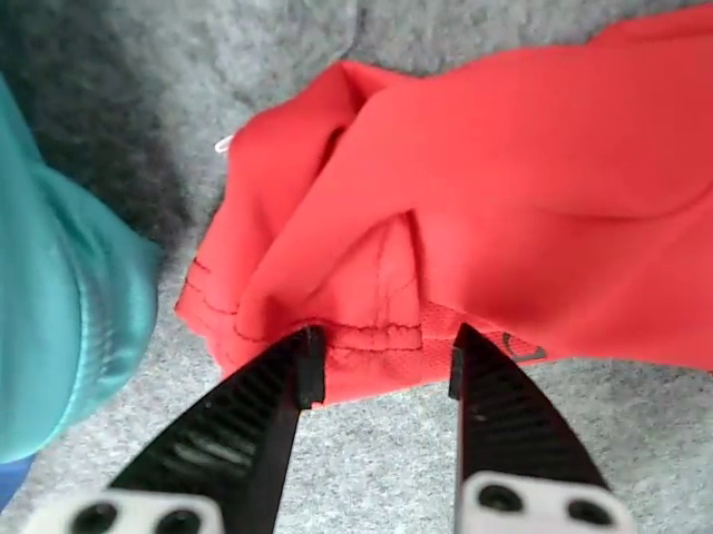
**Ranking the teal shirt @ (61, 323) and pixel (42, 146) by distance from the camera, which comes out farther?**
Pixel (42, 146).

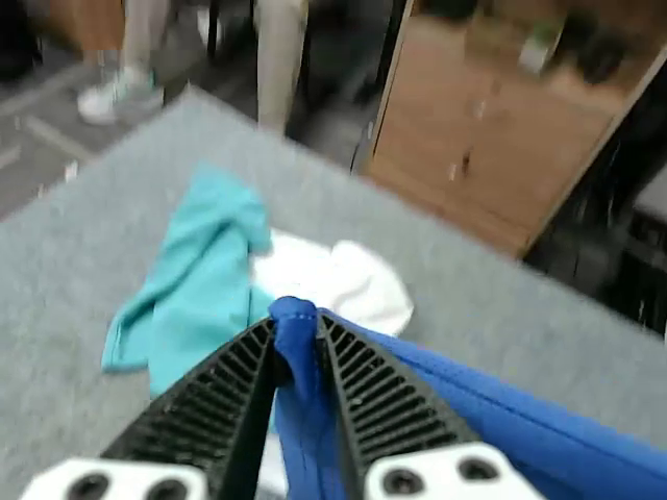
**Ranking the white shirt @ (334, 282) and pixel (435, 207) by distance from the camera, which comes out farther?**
Pixel (435, 207).

